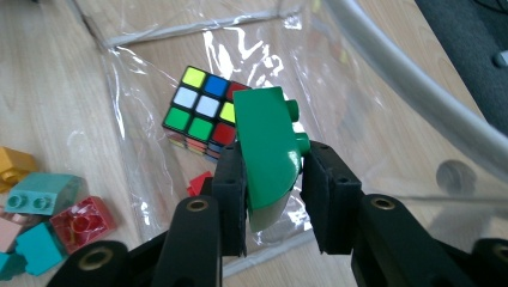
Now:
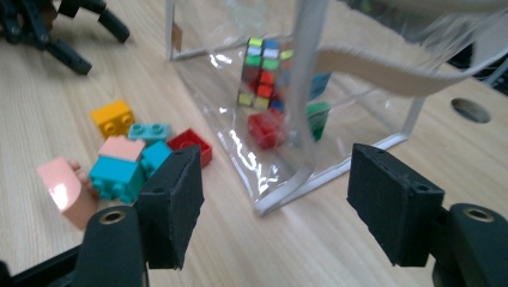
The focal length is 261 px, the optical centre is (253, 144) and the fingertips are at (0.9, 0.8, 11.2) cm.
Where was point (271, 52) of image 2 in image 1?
[210, 102]
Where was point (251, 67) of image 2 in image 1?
[172, 132]
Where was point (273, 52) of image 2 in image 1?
[213, 104]
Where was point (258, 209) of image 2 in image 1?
out of view
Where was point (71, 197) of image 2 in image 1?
out of view
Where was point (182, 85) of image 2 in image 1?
[106, 97]
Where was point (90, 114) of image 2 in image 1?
out of view
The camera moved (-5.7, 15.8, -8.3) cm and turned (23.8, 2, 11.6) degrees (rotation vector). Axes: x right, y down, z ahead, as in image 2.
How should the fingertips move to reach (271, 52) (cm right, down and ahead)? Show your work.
Same point in image 1: (210, 102)
Lens distortion: small
Without the rotation = (210, 102) rotated by (-23.8, -2, -11.6) degrees = (203, 223)
Shift in y = 223 - 52 = 171 px
Pixels from centre = 223 - 144 = 79 px
Depth = (focal length * move down - pixels from centre * move ahead) / shift = (261 * 15.8 - 79 * (-8.3)) / 171 = (4123.8 - (-655.7)) / 171 = 4779.5 / 171 = 28.0 cm
Right of the camera = (x - centre x) * depth / focal length = (271 - 253) * 28.0 / 261 = 1.9 cm
Down from the camera = (y - centre y) * depth / focal length = (52 - 144) * 28.0 / 261 = -9.9 cm
From the fingertips = (right, down, depth) - fingertips = (1.9, -9.9, 28.0) - (0.9, 0.8, 11.2) = (1.0, -10.7, 16.8) cm
Between the fingers? no
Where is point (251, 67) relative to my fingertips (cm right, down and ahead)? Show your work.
Same point in image 1: (172, 132)
Lens distortion: small
Without the rotation = (172, 132) rotated by (-23.8, -2, -11.6) degrees = (165, 265)
Shift in y = 265 - 67 = 198 px
Pixels from centre = 265 - 144 = 121 px
Depth = (focal length * move down - pixels from centre * move ahead) / shift = (261 * 15.8 - 121 * (-8.3)) / 198 = (4123.8 - (-1004.3)) / 198 = 5128.1 / 198 = 25.9 cm
Right of the camera = (x - centre x) * depth / focal length = (251 - 253) * 25.9 / 261 = -0.2 cm
Down from the camera = (y - centre y) * depth / focal length = (67 - 144) * 25.9 / 261 = -7.6 cm
From the fingertips = (right, down, depth) - fingertips = (-0.2, -7.6, 25.9) - (0.9, 0.8, 11.2) = (-1.1, -8.4, 14.7) cm
Between the fingers? no
